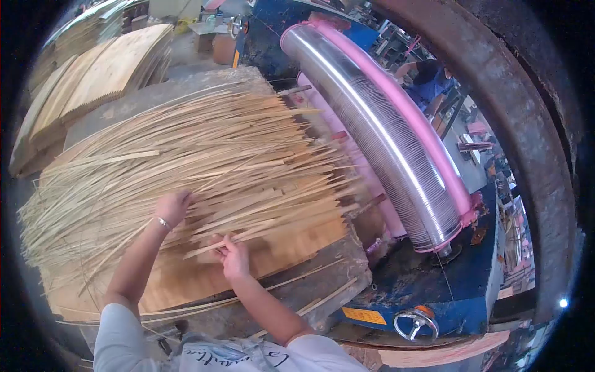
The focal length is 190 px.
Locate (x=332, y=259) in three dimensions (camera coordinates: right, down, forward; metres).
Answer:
(0.111, 0.247, 0.606)

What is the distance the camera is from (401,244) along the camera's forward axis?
1.037 meters

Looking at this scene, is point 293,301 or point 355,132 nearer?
point 293,301

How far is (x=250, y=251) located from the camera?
47.9 cm

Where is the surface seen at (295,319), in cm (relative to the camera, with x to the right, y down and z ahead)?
(-1.0, 29.8, 35.3)

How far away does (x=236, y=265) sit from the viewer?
1.248 feet

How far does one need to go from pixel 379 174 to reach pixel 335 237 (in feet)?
0.922

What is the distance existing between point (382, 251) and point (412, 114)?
2.705 ft

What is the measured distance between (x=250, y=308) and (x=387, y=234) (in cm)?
103.8

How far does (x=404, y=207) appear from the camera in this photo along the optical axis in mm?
606

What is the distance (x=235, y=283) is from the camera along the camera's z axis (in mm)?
365

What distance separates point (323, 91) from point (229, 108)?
0.408m

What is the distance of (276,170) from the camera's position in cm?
58.7

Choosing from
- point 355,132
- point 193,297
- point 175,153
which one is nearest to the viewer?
point 193,297

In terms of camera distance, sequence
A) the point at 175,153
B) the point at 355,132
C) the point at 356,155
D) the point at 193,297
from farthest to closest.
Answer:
the point at 356,155 → the point at 355,132 → the point at 175,153 → the point at 193,297

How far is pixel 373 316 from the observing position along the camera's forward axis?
0.594 meters

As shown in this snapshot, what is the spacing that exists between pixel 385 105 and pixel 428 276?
651 mm

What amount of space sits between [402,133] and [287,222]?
49.7 cm

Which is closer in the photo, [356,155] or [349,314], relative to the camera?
[349,314]

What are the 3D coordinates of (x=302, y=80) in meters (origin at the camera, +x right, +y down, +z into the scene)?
(0.017, -0.692, 1.116)

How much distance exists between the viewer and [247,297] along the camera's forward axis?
1.159 feet

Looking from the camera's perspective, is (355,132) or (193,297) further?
(355,132)

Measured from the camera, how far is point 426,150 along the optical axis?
0.562 metres
